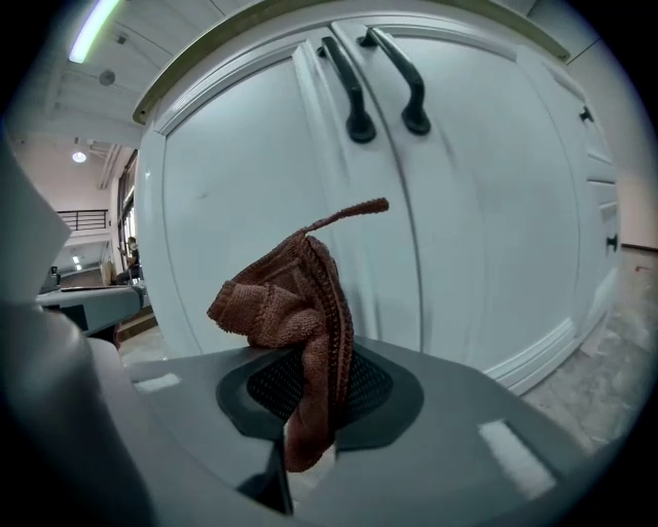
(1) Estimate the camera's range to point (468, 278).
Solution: roughly 8.7cm
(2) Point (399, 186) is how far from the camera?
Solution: roughly 8.7cm
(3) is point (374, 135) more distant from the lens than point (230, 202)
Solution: no
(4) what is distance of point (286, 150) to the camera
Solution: roughly 9.9cm
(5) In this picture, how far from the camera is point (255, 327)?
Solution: roughly 8.0cm
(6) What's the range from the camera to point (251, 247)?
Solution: roughly 11.5cm
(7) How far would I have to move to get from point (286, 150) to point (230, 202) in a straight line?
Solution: roughly 6.1cm
